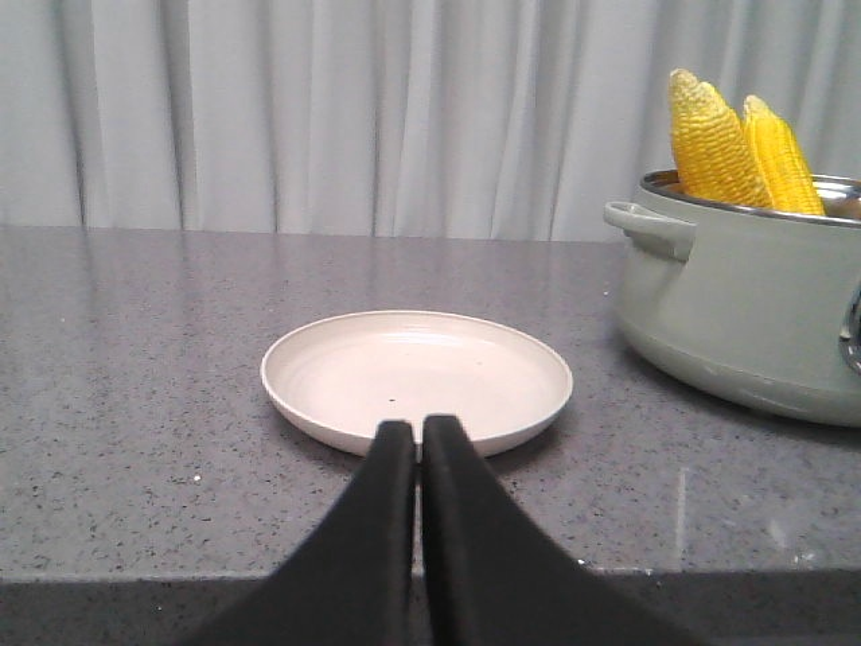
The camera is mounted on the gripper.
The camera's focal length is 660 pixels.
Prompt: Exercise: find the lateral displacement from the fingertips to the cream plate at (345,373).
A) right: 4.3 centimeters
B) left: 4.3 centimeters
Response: B)

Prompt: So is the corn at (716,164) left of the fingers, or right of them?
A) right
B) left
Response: A)

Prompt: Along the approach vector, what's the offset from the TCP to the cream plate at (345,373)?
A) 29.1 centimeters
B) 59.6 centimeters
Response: A)

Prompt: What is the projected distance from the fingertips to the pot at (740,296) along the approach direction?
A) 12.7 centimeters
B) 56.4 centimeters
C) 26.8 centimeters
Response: C)

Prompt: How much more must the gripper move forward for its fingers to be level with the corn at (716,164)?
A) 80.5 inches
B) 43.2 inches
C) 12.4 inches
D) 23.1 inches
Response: C)

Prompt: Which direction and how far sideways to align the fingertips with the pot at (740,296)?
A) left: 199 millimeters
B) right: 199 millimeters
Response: B)

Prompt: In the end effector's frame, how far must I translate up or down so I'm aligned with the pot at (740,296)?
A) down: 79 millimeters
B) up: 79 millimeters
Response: A)

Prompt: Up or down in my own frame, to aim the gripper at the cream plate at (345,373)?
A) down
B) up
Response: A)

